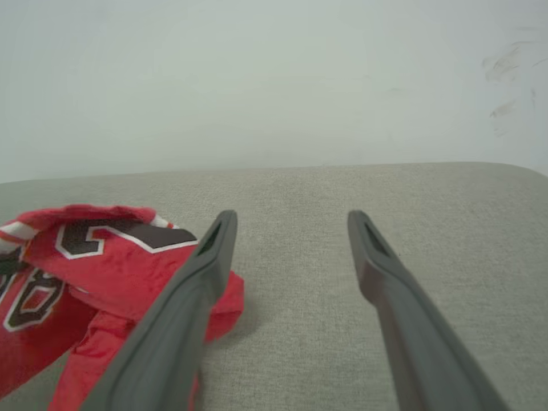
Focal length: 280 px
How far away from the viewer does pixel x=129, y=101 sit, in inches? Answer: 23.7 in
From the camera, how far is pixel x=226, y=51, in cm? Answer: 52.2 cm
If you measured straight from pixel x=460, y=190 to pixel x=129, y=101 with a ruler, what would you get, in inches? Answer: 25.2 in
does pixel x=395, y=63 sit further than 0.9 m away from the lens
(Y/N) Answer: N
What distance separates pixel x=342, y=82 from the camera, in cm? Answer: 52.7 cm
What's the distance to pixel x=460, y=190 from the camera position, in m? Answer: 0.348 m
